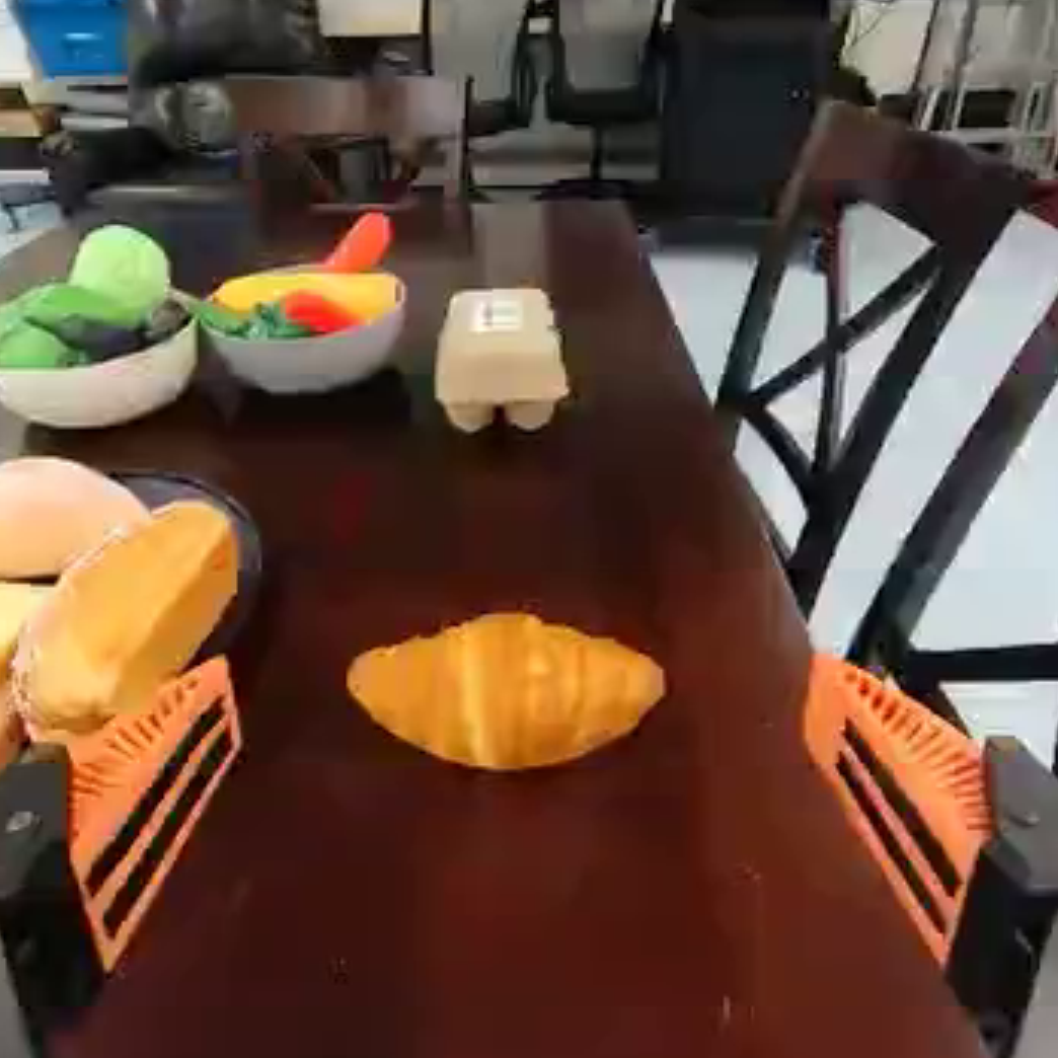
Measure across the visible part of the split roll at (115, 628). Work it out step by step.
True size ≈ 12.8 cm
Edge pixels: (22, 722), (226, 518)
Size in pixels = √((226 - 22)² + (722 - 518)²) = 288 px
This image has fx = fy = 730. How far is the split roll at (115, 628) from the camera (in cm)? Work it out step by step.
Distance from the camera = focal length × true size / size in pixels = 730 × 12.8 / 288 = 32.4 cm
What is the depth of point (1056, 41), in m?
3.56
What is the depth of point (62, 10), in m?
2.96
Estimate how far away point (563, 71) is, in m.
3.22
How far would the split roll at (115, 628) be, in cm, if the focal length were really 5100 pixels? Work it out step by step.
Distance from the camera = focal length × true size / size in pixels = 5100 × 12.8 / 288 = 226.7 cm
